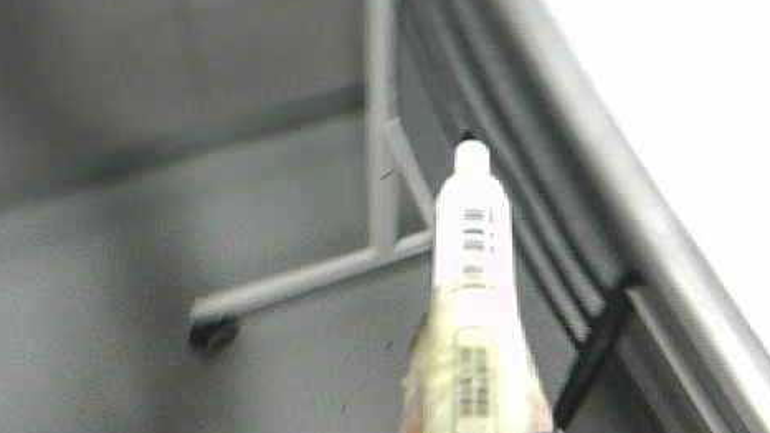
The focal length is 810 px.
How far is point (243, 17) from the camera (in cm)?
111.8
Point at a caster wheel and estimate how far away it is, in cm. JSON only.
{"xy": [210, 336], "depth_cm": 120.1}
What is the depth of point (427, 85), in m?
0.72
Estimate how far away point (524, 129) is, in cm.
54.7
